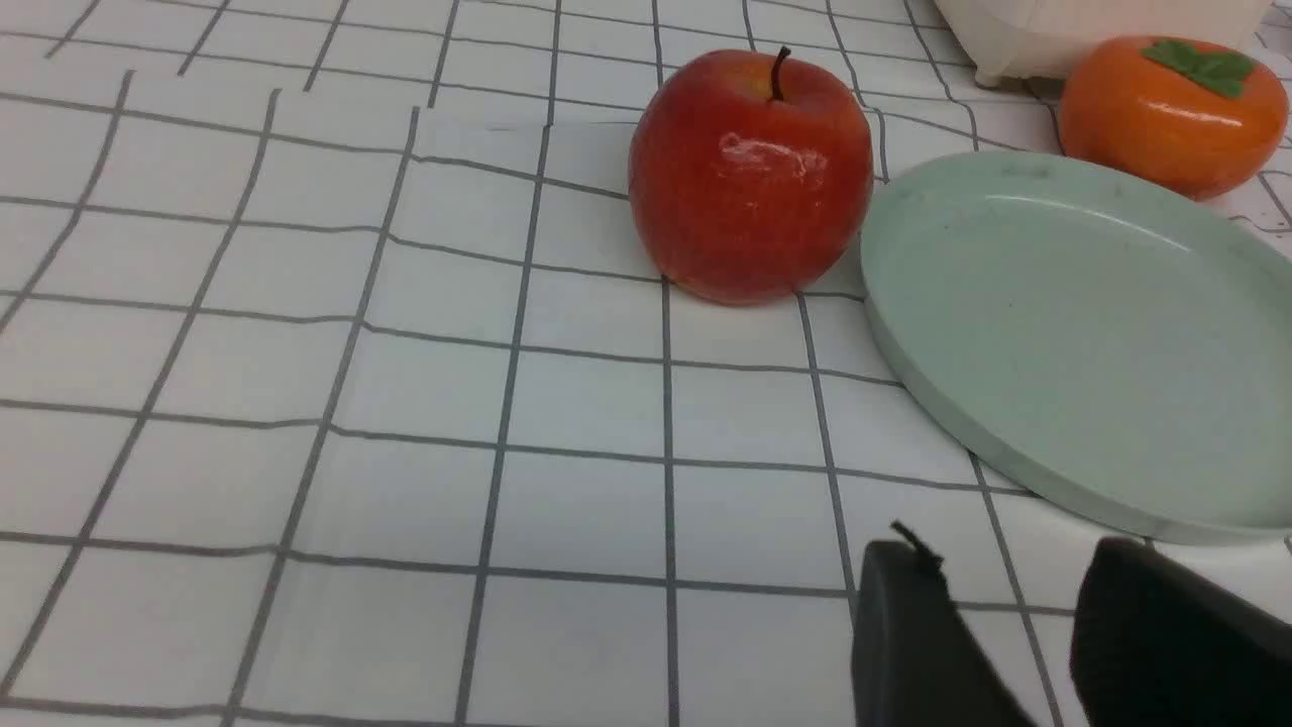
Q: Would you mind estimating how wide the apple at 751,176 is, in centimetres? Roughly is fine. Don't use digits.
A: Eight centimetres.
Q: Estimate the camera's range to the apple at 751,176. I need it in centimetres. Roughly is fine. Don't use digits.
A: Twenty-six centimetres.
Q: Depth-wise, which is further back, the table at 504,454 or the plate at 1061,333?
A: The plate.
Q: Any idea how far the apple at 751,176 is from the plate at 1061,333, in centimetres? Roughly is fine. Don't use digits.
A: Thirteen centimetres.
